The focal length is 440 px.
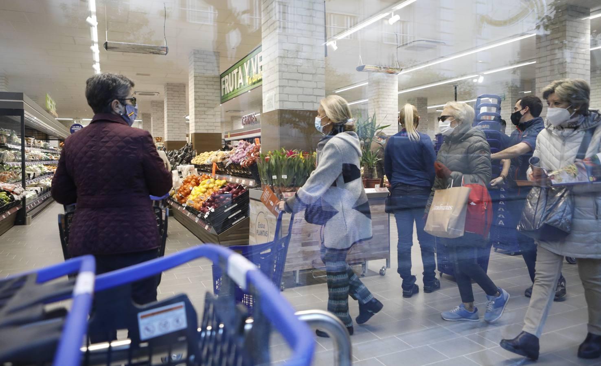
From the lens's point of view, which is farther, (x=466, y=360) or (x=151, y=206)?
(x=466, y=360)

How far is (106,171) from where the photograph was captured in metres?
1.85

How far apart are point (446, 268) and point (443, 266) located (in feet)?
0.19

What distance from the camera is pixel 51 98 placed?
9.95m

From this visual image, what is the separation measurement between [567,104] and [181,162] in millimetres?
7018

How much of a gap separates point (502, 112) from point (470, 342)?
2.93 metres

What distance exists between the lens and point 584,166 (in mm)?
2518

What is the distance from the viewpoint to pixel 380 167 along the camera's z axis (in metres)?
4.30

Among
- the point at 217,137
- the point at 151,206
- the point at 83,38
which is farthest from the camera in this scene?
the point at 217,137

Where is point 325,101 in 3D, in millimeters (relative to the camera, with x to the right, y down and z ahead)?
(166, -540, 2928)

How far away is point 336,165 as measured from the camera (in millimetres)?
2752

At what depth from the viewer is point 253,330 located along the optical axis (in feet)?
2.36

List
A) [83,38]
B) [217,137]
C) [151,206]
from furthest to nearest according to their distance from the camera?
1. [217,137]
2. [83,38]
3. [151,206]

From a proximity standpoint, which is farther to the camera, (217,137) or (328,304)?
(217,137)

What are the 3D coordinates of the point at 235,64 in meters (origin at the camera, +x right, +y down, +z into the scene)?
(-1.13, -2.06, 7.69)

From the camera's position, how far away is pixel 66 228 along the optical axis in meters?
2.35

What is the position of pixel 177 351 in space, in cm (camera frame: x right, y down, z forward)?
(-23, 31, 82)

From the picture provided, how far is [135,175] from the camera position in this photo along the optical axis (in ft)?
6.24

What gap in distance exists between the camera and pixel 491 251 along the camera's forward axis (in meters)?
5.18

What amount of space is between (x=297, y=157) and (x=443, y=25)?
14.2 ft

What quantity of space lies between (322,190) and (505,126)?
277cm

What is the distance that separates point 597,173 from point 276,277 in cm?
191

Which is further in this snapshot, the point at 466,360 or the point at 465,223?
the point at 465,223
